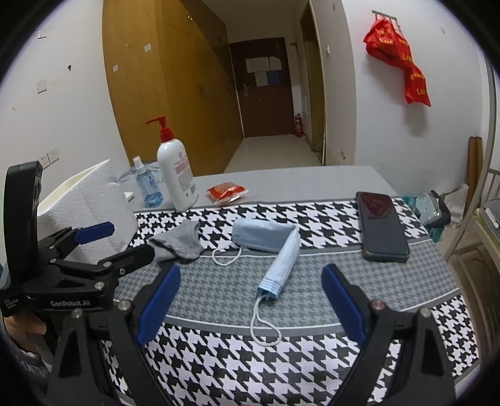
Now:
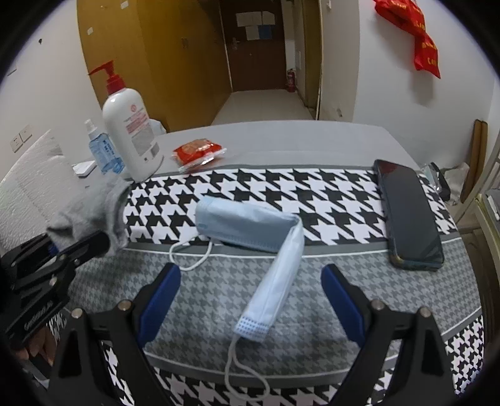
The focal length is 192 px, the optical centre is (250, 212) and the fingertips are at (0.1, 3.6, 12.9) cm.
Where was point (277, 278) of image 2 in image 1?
[284, 256]
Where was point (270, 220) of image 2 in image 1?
[279, 228]
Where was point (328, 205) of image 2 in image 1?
[319, 225]
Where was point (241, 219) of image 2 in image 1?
[262, 229]
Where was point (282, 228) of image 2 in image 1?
[286, 232]
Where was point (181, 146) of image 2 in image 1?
[214, 187]
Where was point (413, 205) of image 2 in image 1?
[384, 220]
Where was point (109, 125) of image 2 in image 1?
[163, 166]
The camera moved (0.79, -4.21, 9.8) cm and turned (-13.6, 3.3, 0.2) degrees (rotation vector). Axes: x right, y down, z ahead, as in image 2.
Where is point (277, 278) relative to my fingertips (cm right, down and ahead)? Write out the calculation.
Match in image 1: (284, 256)
Lens distortion: small
With the camera's turn undone = (284, 256) rotated by (13.6, -3.3, -0.2) degrees = (272, 209)
Shift in y = 209 - 278 = -69 px
Pixels from centre = 209 - 212 = -3 px
Depth = (focal length * move down - pixels from centre * move ahead) / shift = (192 * (-4.21) - (-3) * 9.8) / (-69) = (-808.32 - (-29.4)) / (-69) = -778.92 / (-69) = 11.3 cm
Right of the camera: about 1.7 cm
Down from the camera: about 4.1 cm
Offset = (right, down, depth) - fingertips = (1.7, 4.1, 11.3) - (0.1, 3.6, 12.9) = (1.6, 0.5, -1.6) cm
Between the fingers? yes
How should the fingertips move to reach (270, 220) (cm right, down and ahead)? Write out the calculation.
Match in image 1: (279, 228)
Lens distortion: small
With the camera's turn undone = (279, 228) rotated by (13.6, -3.3, -0.2) degrees = (268, 182)
Shift in y = 182 - 220 = -38 px
Pixels from centre = 182 - 212 = -30 px
Depth = (focal length * move down - pixels from centre * move ahead) / shift = (192 * (-4.21) - (-30) * 9.8) / (-38) = (-808.32 - (-294)) / (-38) = -514.32 / (-38) = 13.5 cm
Right of the camera = (x - centre x) * depth / focal length = (270 - 250) * 13.5 / 192 = 1.4 cm
Down from the camera = (y - centre y) * depth / focal length = (220 - 212) * 13.5 / 192 = 0.6 cm
Offset = (right, down, depth) - fingertips = (1.4, 0.6, 13.5) - (0.1, 3.6, 12.9) = (1.3, -3.0, 0.6) cm
Between the fingers? no
